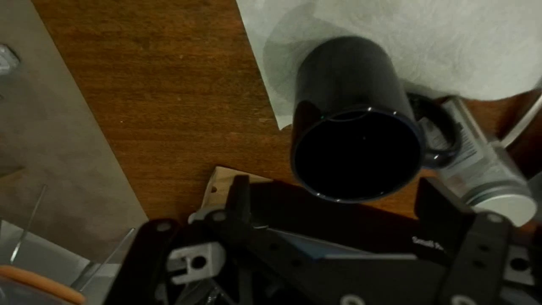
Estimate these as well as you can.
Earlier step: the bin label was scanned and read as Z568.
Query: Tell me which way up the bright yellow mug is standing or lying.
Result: The mug is black, not yellow.
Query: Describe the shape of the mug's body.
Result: The mug's body is cylindrical.
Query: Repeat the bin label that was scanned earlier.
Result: The scanned bin label was Z568.
Query: The glossy cylindrical cup near 349,81 — depth?
Result: 189mm
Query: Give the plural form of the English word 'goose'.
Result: Geese
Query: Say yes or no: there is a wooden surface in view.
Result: Yes, a brown wooden surface is in view.
